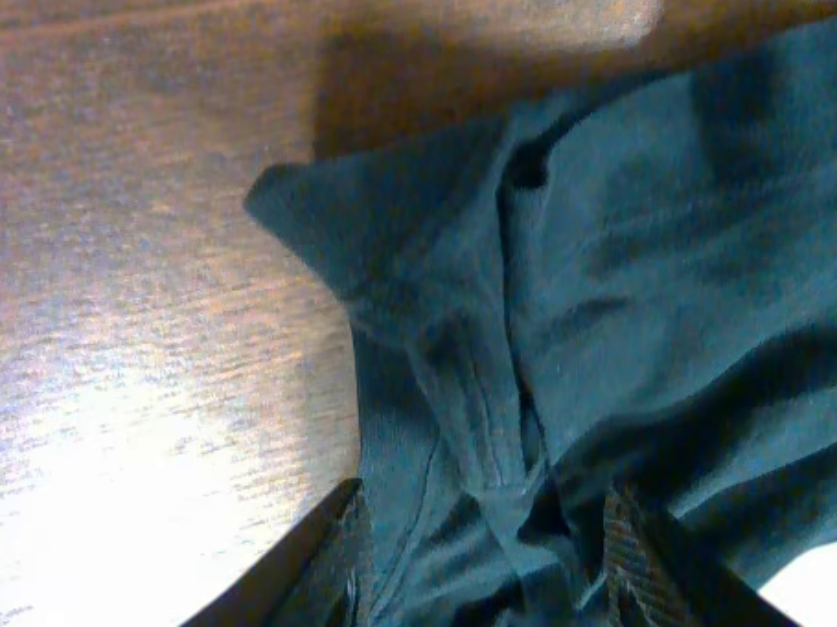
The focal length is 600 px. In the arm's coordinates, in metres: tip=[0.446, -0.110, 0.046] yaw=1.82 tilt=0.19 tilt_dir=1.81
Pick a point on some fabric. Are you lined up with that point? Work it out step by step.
Fabric: pixel (701, 280)
Spot straight below the gripper: (453, 367)
Offset right in the image ≈ 0.060 m
Offset up in the image ≈ 0.015 m
Image right, in the arm's axes = (cos(yaw), sin(yaw)) = (cos(1.82), sin(1.82)) = (-0.247, 0.969)
Image up, in the arm's axes = (-sin(yaw), cos(yaw)) = (-0.969, -0.247)
Move = offset right × image right + offset up × image up = 0.060 × (-0.247, 0.969) + 0.015 × (-0.969, -0.247) = (-0.029, 0.054) m
Target = tip + move = (0.446, -0.110) + (-0.029, 0.054) = (0.417, -0.056) m
Length of the move = √((-0.029)² + 0.054²) = 0.061 m
Lined up (within 0.02 m)? 0.061 ≥ 0.02, so no
